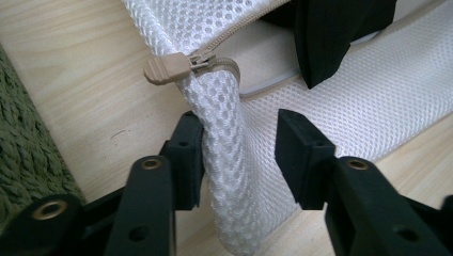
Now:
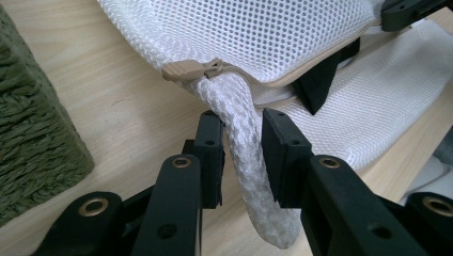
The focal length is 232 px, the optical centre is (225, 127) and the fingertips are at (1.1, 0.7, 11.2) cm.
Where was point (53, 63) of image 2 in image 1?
[49, 91]
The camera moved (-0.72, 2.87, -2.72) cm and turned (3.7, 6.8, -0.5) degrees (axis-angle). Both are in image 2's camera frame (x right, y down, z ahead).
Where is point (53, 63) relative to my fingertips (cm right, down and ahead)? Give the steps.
Same point in image 1: (49, 91)
Lens distortion: small
With the camera's turn undone = (49, 91) rotated by (-3.7, -6.8, 0.5) degrees = (3, 101)
Shift in x = 3 - 53 = -50 px
Pixels from centre = 3 - 225 = -222 px
Depth = (focal length * move right - pixels from centre * move ahead) / shift = (232 * (-0.72) - (-222) * (-2.72)) / (-50) = (-167.04 - 603.84) / (-50) = -770.88 / (-50) = 15.4 cm
Right of the camera = (x - centre x) * depth / focal length = (53 - 225) * 15.4 / 232 = -11.4 cm
Down from the camera = (y - centre y) * depth / focal length = (63 - 127) * 15.4 / 232 = -4.2 cm
From the fingertips = (right, down, depth) - fingertips = (-11.4, -4.2, 15.4) - (1.1, 0.7, 11.2) = (-12.5, -4.9, 4.2) cm
Between the fingers? no
